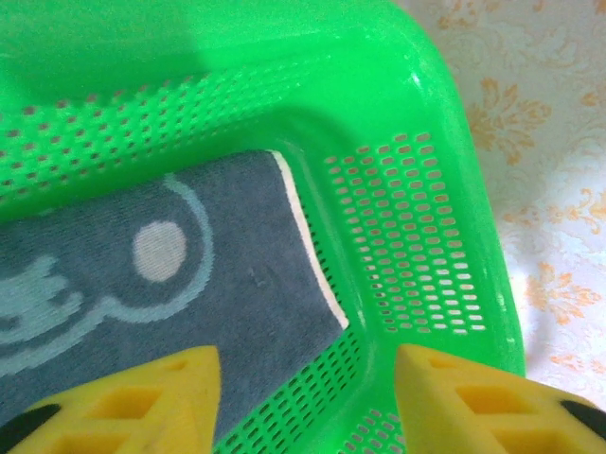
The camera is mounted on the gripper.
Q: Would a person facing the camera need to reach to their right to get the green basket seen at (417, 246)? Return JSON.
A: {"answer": "no"}
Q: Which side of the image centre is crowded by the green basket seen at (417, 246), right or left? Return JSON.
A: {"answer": "right"}
